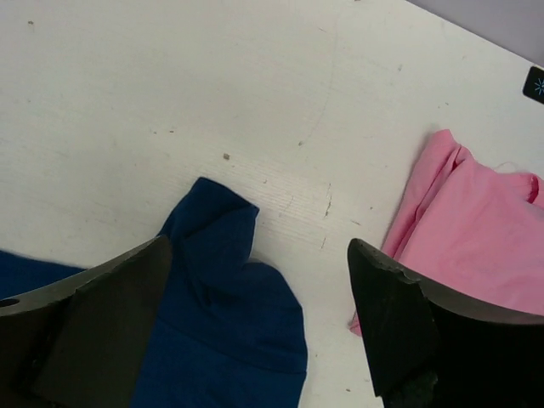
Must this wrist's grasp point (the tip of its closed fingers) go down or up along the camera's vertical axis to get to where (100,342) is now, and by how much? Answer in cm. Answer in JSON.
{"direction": "down", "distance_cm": 2.0}

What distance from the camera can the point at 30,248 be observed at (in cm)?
29.8

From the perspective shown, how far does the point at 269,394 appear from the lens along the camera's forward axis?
32.1 centimetres

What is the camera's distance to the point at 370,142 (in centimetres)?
33.8

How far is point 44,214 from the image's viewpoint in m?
0.30

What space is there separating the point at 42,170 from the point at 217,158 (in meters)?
0.16

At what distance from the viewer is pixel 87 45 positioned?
0.30 m

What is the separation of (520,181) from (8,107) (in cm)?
50.5

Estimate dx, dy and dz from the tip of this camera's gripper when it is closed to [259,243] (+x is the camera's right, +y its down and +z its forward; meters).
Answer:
(-0.006, 0.017, 0.176)

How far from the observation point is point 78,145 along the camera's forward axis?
0.30 meters

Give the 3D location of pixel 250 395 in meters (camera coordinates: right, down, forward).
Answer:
(-0.021, 0.180, 0.320)

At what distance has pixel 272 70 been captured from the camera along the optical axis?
0.32 meters

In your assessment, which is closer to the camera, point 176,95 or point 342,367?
point 176,95

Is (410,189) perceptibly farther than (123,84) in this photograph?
Yes

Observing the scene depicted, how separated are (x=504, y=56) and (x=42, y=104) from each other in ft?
1.53

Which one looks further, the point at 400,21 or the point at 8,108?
the point at 400,21

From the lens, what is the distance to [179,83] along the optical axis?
0.31m

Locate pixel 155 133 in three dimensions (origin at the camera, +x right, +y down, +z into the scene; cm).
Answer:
(-10.9, -7.0, 31.0)

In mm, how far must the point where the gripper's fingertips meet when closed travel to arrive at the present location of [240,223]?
155

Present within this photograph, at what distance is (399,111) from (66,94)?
0.32m

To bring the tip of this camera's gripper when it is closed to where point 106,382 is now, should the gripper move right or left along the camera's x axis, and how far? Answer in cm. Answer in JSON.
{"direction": "left", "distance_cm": 4.1}

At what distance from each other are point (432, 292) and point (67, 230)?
0.31 m

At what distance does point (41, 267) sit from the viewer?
298mm

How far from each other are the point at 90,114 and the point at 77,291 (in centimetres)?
26.8

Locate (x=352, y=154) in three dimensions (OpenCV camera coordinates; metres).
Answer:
(0.081, -0.055, 0.336)
